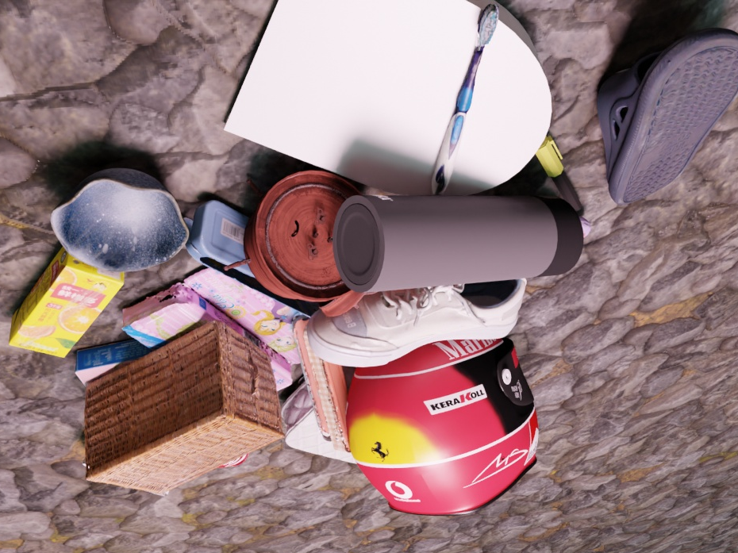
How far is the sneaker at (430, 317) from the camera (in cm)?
75.3
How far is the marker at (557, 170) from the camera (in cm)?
76.7
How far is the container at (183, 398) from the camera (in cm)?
80.1
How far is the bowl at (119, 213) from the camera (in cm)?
64.3
